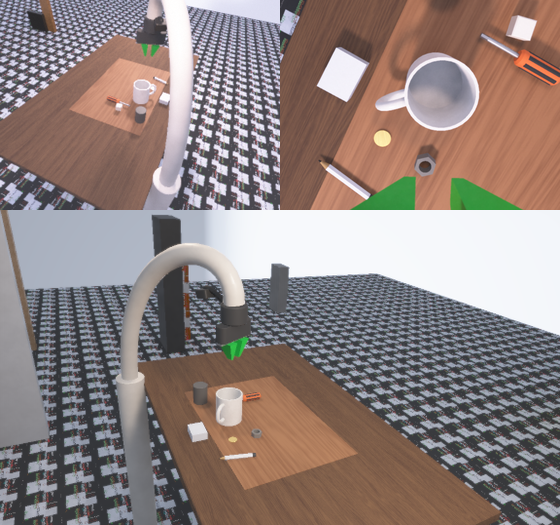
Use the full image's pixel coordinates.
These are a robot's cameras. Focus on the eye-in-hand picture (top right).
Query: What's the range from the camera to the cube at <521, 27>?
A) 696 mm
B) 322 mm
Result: B) 322 mm
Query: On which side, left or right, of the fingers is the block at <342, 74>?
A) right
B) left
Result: B) left
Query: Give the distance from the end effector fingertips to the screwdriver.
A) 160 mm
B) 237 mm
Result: B) 237 mm
